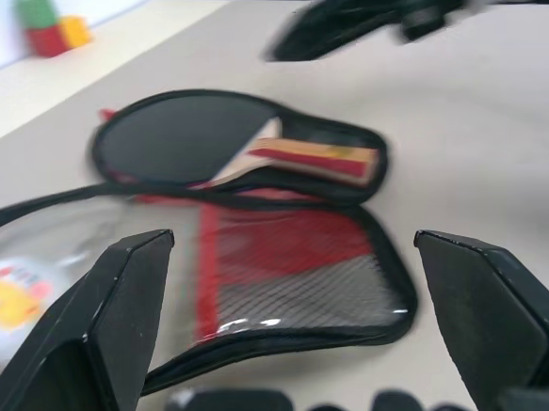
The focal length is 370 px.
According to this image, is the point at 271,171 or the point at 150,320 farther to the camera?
the point at 271,171

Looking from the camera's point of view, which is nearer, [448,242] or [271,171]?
[448,242]

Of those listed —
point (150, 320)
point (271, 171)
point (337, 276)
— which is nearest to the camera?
point (150, 320)

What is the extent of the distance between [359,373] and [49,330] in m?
0.155

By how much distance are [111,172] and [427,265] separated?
0.273 m

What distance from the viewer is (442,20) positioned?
0.227 meters

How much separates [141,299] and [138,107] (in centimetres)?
36.1

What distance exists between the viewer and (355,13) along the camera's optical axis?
229mm

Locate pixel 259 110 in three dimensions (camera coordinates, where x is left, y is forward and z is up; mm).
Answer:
(15, 372, 95)

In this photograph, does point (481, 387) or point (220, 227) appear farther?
point (220, 227)

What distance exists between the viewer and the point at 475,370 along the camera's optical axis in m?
0.077

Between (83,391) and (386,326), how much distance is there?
0.159 metres

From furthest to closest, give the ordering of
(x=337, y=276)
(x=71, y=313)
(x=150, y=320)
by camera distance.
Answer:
(x=337, y=276) > (x=150, y=320) > (x=71, y=313)

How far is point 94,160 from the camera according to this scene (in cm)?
32.6

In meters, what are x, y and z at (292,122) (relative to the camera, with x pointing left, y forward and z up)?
(-0.017, 0.351, 0.078)

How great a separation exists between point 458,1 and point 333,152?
121 mm

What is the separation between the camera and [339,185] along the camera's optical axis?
27.9 cm

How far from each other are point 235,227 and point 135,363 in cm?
17.9

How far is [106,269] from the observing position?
0.071 metres

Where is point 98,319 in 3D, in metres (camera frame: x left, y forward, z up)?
(0.029, 0.060, -0.019)

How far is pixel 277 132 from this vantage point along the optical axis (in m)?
0.341

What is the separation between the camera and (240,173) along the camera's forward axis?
0.962ft

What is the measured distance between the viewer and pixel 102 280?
0.068 m
